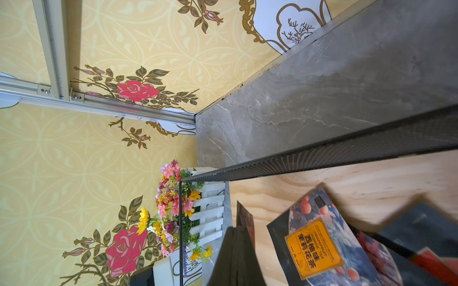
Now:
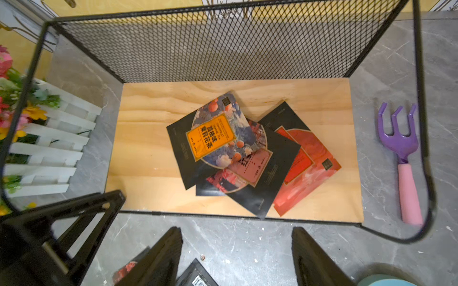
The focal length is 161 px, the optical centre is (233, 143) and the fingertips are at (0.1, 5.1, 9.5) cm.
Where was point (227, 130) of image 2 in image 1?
[329, 246]
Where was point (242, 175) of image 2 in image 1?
out of view
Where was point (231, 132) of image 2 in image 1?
[335, 251]
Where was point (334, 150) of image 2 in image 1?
out of view
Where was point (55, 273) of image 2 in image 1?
out of view
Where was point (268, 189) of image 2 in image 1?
out of view
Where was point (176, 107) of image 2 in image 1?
[270, 204]
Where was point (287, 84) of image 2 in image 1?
[419, 165]
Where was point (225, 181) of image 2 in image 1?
out of view
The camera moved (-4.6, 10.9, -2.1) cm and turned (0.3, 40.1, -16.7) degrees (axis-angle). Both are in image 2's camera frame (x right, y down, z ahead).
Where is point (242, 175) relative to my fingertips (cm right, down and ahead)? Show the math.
In image 1: out of view, so can't triangulate
Depth ≈ 17.0 cm
Right of the camera ≈ 0.9 cm
Down from the camera ≈ 3.1 cm
From the fingertips = (right, down, depth) - fingertips = (0.9, 3.1, 17.0) - (0.1, 5.1, 9.5) = (0.8, -2.0, 7.5) cm
Between the fingers? no
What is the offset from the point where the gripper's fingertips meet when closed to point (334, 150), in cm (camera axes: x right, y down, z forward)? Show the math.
In image 1: out of view, so can't triangulate
Depth ≈ 17.7 cm
Right of the camera = (x - centre x) · depth / focal length = (334 - 233) · 17.7 / 161 = 11.1 cm
Down from the camera = (y - centre y) · depth / focal length = (150 - 143) · 17.7 / 161 = 0.8 cm
From the fingertips = (right, down, depth) - fingertips = (11.1, 0.8, 17.7) - (0.1, 5.1, 9.5) = (11.0, -4.3, 8.2) cm
Between the fingers? no
